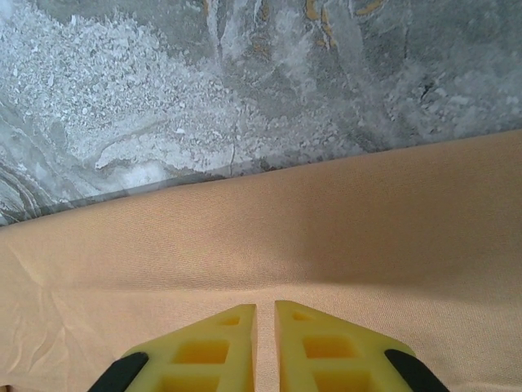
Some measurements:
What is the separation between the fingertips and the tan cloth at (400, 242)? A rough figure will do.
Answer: ~4 cm
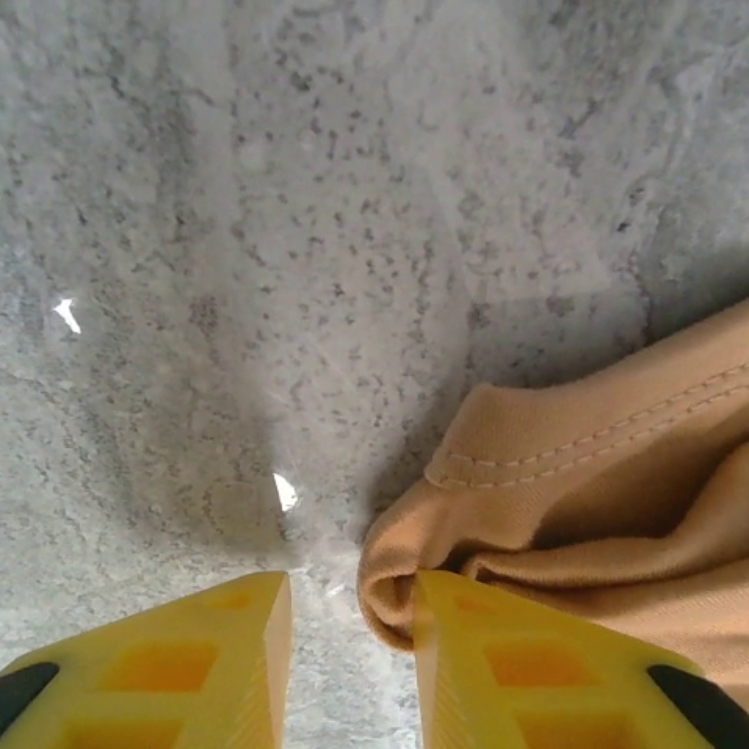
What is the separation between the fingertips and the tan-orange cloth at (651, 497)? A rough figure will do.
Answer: ~5 cm
